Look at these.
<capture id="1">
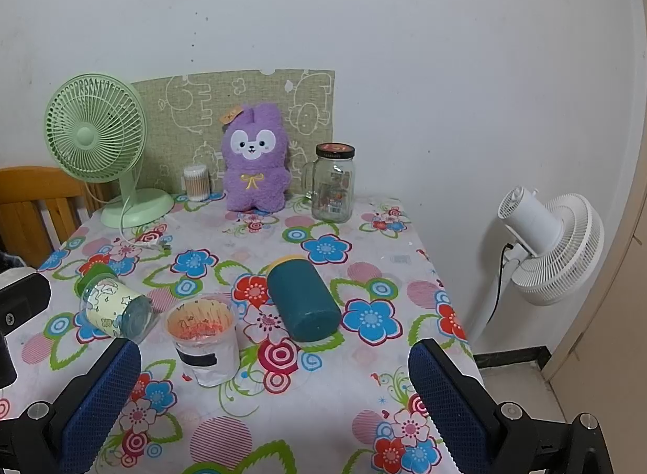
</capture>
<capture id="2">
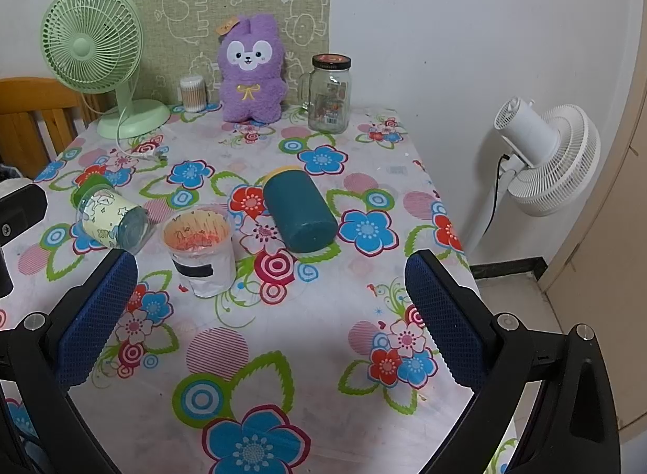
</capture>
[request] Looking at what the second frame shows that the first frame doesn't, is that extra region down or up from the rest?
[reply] down
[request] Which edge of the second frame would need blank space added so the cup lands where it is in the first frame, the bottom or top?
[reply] top
